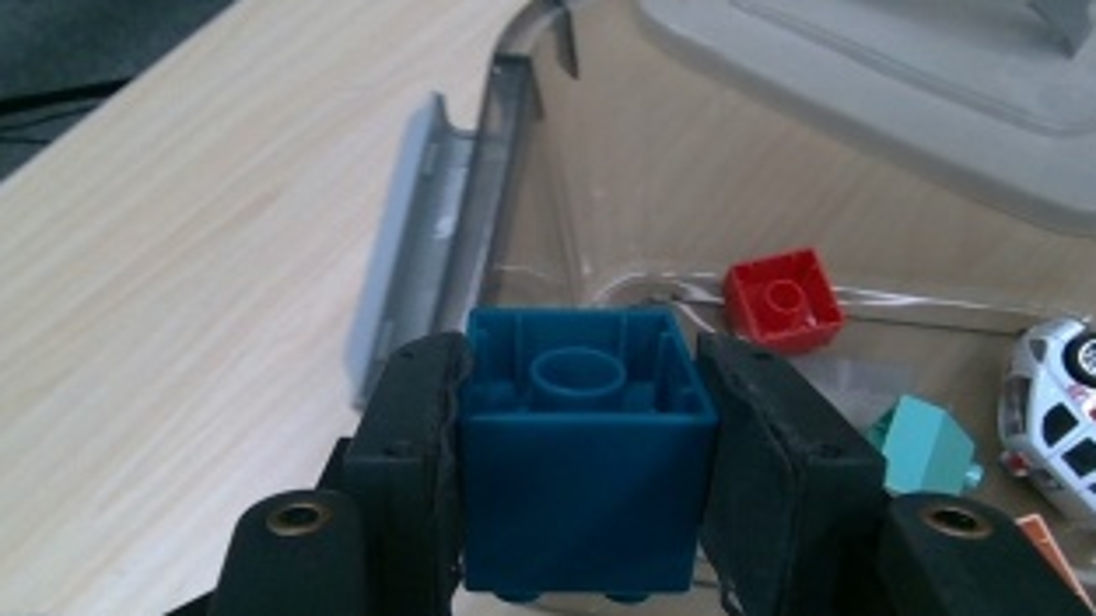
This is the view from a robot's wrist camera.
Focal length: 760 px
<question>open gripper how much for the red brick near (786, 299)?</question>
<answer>about 35 mm</answer>
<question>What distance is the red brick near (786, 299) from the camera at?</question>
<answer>about 274 mm</answer>
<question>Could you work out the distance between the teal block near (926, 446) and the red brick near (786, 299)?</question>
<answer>about 70 mm</answer>
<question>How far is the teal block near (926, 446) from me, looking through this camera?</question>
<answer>about 234 mm</answer>
